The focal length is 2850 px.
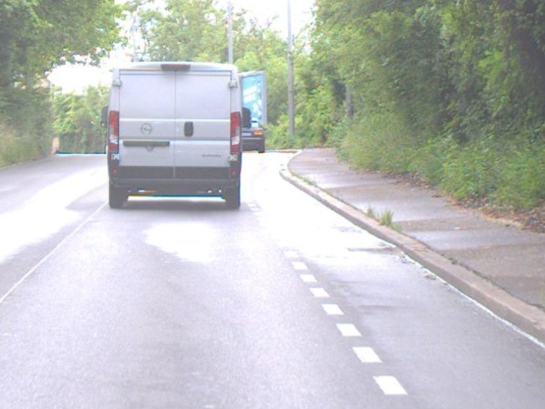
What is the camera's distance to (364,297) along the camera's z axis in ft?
76.8

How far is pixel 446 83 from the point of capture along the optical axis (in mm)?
54140

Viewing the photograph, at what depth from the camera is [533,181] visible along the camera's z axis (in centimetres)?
3680

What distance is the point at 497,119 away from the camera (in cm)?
4773

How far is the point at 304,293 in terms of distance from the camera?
2386cm

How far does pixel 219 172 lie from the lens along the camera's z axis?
42.4 m

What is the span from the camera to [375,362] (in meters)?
17.6
